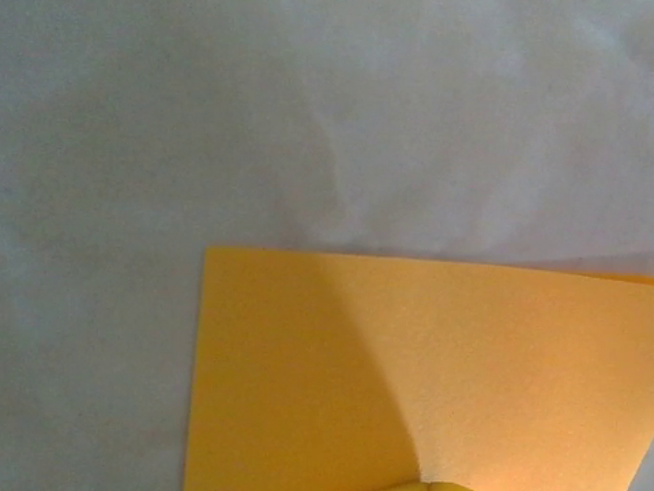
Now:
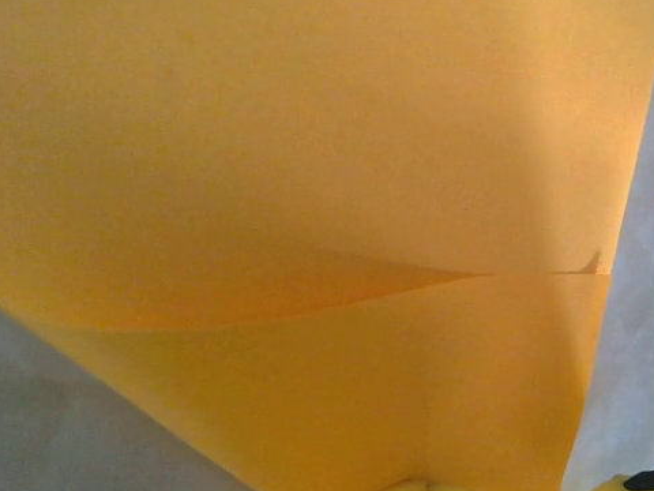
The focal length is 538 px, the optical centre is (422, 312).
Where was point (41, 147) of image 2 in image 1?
out of view
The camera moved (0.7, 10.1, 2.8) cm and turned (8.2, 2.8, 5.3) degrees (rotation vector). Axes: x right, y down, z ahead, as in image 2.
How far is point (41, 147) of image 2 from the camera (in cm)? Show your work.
Match in image 1: out of view, so can't triangulate
Estimated depth ≈ 5.1 cm
